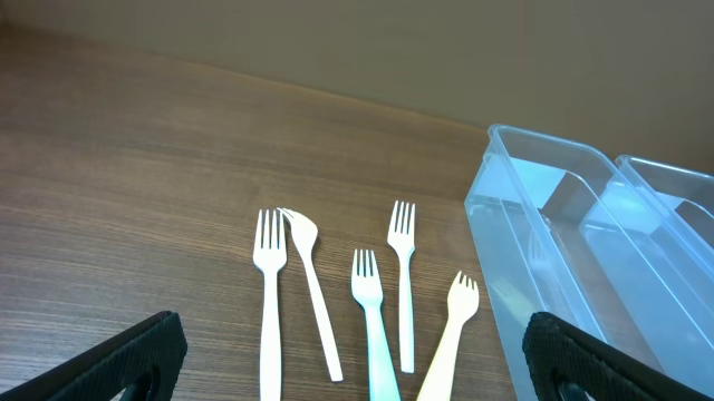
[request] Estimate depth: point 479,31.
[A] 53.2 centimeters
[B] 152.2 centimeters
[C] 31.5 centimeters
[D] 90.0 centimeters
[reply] [A]
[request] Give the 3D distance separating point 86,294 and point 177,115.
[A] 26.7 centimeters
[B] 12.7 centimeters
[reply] [A]
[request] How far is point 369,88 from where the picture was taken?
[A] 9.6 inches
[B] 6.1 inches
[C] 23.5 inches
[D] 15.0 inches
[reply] [C]
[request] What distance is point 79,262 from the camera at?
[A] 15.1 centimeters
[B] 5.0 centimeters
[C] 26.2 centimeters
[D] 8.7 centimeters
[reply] [C]
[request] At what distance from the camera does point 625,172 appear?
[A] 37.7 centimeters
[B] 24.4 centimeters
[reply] [A]
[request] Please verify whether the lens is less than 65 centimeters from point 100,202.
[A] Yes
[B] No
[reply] [A]
